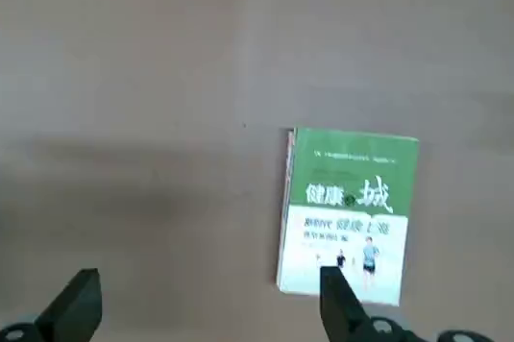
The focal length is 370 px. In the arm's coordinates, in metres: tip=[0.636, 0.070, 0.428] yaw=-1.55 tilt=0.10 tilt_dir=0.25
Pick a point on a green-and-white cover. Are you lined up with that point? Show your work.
Green-and-white cover: pixel (349, 180)
Spot straight below the gripper: (235, 168)
Error right in the image ≈ 0.163 m
Error up in the image ≈ -0.013 m
Image right, in the arm's axes = (cos(yaw), sin(yaw)) = (cos(-1.55), sin(-1.55)) = (0.021, -1.000)
Image up, in the arm's axes = (-sin(yaw), cos(yaw)) = (1.000, 0.021)
Move = error right * image right + error up * image up = 0.163 * (0.021, -1.000) + (-0.013) * (1.000, 0.021) = (-0.010, -0.163) m
New position = tip + move = (0.636, 0.070) + (-0.010, -0.163) = (0.626, -0.093) m
Distance to move = sqrt((-0.010)^2 + (-0.163)^2) = 0.163 m
Lined up (within 0.02 m)? 0.163 >= 0.02, so no
